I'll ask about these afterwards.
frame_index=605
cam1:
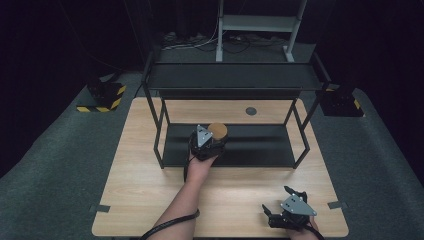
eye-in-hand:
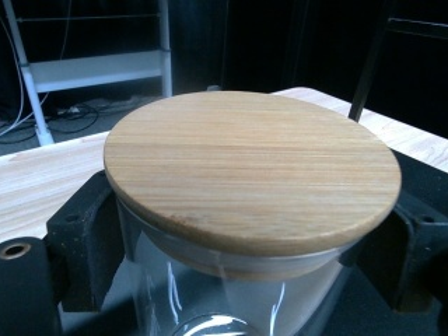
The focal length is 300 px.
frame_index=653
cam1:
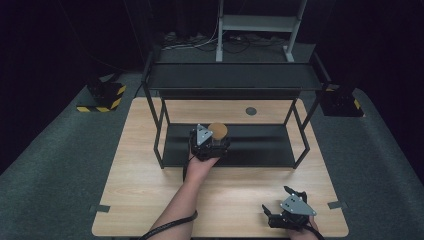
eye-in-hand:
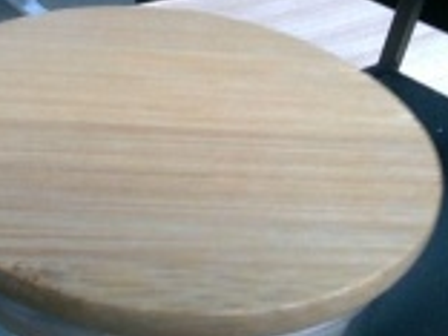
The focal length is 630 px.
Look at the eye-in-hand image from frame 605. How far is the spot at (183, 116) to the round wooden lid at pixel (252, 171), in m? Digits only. 0.03
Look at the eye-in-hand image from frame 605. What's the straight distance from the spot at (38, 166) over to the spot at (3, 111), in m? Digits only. 1.78
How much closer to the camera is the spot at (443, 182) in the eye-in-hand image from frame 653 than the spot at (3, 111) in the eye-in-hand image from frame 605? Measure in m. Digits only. 1.35
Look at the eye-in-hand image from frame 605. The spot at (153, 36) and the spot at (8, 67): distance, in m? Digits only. 0.86
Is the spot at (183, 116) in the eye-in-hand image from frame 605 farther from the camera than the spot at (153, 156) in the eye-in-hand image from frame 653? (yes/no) yes
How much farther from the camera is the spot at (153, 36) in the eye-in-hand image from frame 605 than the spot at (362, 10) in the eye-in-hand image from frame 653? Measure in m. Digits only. 1.42
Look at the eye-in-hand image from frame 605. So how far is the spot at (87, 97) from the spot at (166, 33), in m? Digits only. 0.67
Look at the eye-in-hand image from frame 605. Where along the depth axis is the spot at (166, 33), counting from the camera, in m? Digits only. 1.84
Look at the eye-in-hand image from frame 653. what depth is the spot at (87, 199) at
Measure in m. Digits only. 0.06
